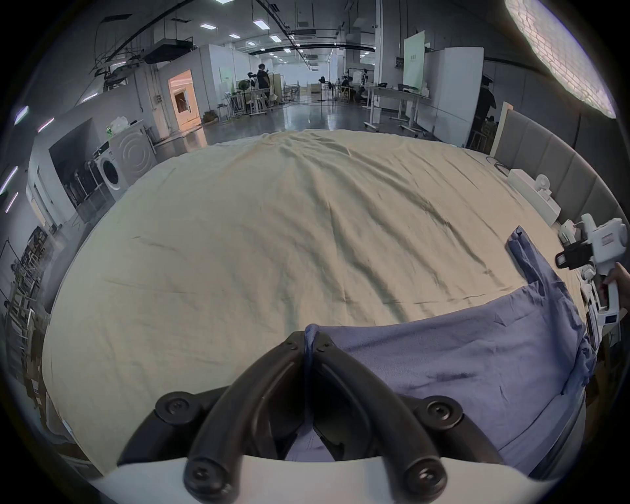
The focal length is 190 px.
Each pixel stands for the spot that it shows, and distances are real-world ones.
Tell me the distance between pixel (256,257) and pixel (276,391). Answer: 21.0cm
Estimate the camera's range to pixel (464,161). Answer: 54.5cm
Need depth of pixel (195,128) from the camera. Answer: 422.5cm
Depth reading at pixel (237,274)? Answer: 23.6cm
